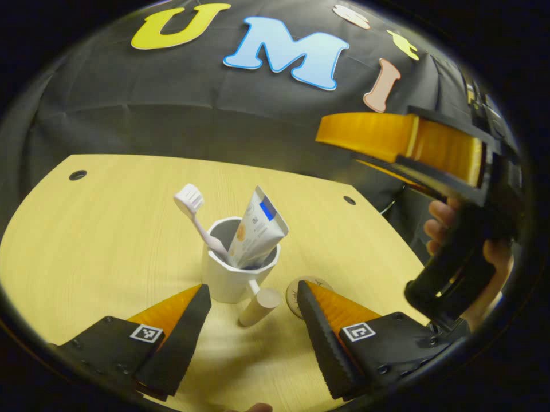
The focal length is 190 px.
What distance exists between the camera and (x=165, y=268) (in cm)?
20.6

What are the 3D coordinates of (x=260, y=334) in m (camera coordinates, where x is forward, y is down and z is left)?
(0.178, 0.185, 0.013)

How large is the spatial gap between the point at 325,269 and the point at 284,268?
8.7cm

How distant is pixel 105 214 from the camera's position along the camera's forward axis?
0.221 metres

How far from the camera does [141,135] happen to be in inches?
17.85

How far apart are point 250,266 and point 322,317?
93 millimetres

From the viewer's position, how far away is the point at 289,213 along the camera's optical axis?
43.5cm

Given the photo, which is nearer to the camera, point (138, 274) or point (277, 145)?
point (138, 274)

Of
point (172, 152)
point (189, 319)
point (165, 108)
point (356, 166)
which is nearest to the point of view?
point (189, 319)

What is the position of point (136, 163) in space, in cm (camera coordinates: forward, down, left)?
(38.2, -13.6, 37.1)

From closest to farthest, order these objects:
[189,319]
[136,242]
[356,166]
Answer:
[189,319]
[136,242]
[356,166]

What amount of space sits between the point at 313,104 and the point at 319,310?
0.628 m

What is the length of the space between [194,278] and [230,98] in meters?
0.545

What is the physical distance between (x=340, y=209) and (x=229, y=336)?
50.6cm

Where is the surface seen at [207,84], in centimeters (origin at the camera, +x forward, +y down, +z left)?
(40.7, -41.7, 18.6)

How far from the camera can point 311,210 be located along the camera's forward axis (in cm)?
48.7

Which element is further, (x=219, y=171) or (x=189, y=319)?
(x=219, y=171)

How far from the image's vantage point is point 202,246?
0.876ft

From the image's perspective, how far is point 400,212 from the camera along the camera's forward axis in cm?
72.3

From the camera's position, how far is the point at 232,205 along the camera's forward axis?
0.383 meters

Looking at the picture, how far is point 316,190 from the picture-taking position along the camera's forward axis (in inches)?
24.07

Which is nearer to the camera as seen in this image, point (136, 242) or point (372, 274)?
point (136, 242)

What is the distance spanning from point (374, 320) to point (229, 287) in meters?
0.147
